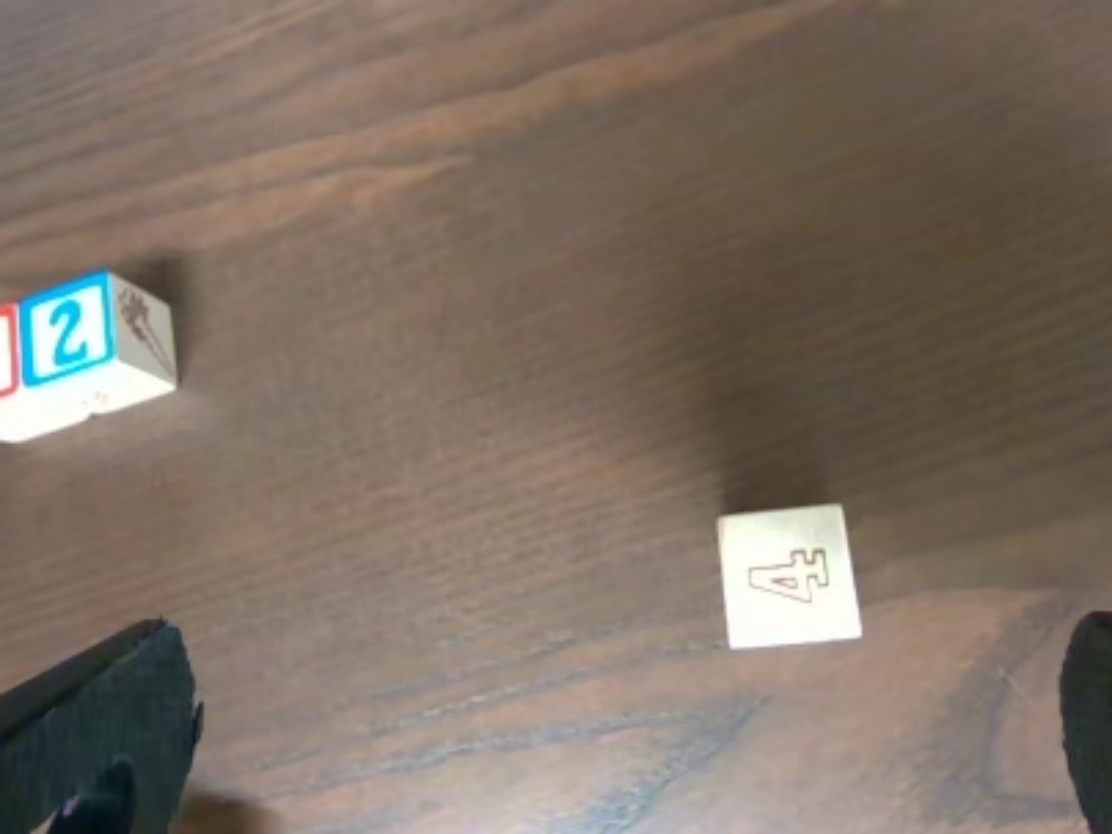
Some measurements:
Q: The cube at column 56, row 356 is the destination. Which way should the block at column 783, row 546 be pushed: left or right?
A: Left.
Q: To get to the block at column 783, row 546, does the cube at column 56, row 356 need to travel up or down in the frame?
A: Down.
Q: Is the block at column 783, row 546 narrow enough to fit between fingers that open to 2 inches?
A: Yes.
